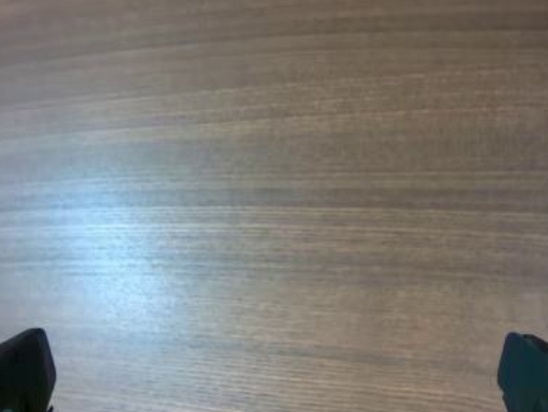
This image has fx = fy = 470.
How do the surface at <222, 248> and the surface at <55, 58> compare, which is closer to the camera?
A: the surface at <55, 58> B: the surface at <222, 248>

B

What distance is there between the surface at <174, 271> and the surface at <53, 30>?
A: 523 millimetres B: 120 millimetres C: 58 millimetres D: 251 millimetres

D

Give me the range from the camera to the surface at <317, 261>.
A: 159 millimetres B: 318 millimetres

B

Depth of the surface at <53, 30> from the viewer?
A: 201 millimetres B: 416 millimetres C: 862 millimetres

B

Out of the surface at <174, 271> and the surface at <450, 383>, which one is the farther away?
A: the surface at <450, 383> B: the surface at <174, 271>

B

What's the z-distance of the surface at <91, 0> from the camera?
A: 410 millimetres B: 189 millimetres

A

